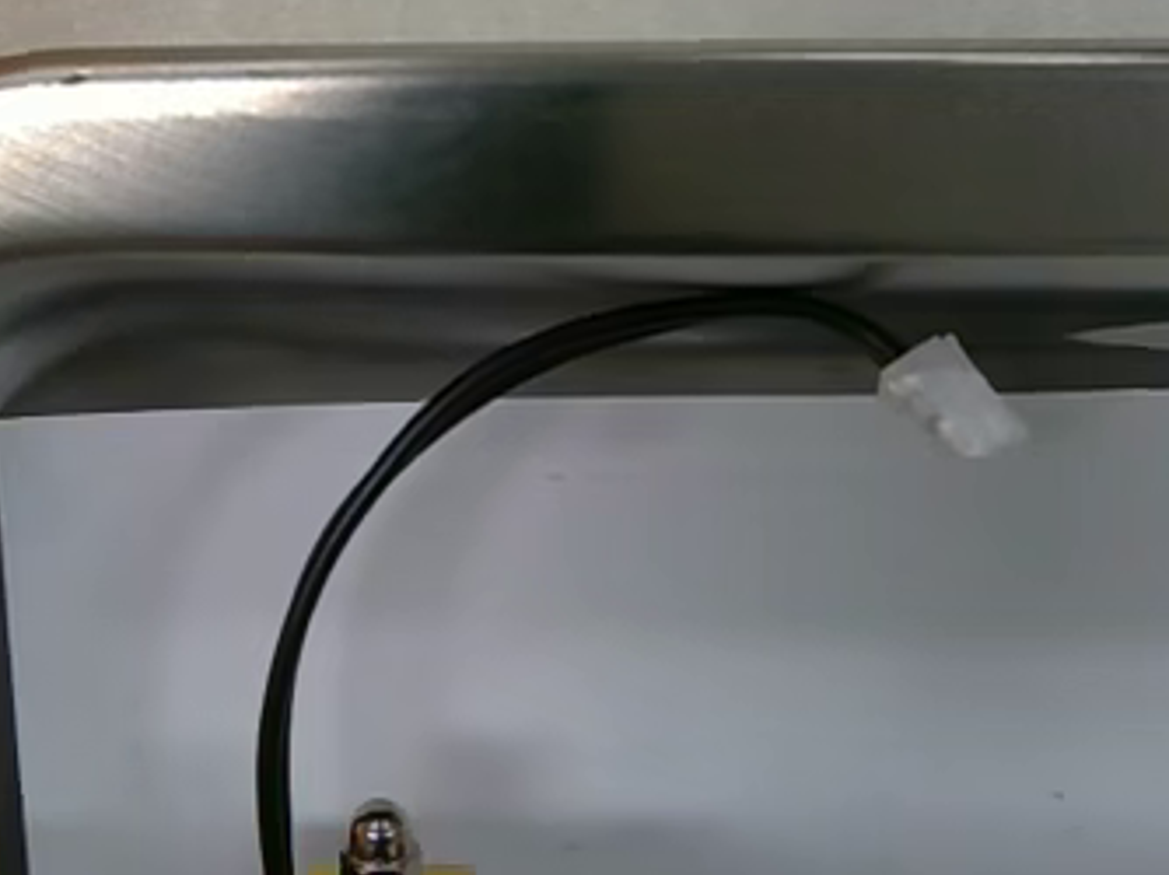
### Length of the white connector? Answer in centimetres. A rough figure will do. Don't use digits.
One centimetre.

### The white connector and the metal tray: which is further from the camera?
The white connector.

